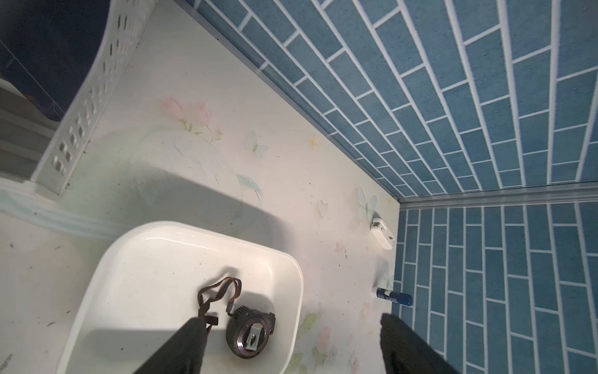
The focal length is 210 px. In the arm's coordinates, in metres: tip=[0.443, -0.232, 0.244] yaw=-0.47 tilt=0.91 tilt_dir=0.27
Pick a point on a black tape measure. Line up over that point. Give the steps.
Black tape measure: at (251, 333)
Where the gripper would land: (166, 258)
Offset right in the picture ≈ 0.103 m
Offset up in the picture ≈ -0.105 m
Picture right, in the arm's axes = (cos(yaw), sin(yaw)) = (cos(-0.47), sin(-0.47)) = (0.892, -0.453)
Picture up, in the arm's axes = (-sin(yaw), cos(yaw)) = (0.453, 0.892)
Move = offset right · picture right + offset up · picture up = 0.103 · (0.892, -0.453) + (-0.105) · (0.453, 0.892) = (0.044, -0.140) m
Target = tip + move = (0.443, -0.232) + (0.044, -0.140) = (0.487, -0.372) m
Distance to move = √(0.044² + (-0.140)²) = 0.147 m
Lined up already (within 0.02 m)? 0.147 ≥ 0.02, so no
